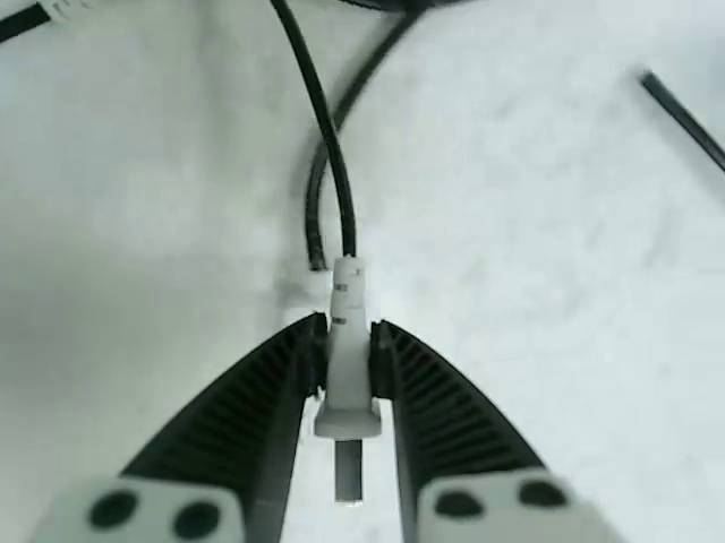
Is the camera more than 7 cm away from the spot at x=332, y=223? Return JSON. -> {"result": true}
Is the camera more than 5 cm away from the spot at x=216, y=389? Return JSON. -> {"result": true}
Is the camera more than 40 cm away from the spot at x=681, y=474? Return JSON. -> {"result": false}
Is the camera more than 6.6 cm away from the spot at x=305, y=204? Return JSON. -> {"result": true}
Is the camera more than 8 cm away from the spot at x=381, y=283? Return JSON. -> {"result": true}
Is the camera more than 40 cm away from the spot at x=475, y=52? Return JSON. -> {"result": false}
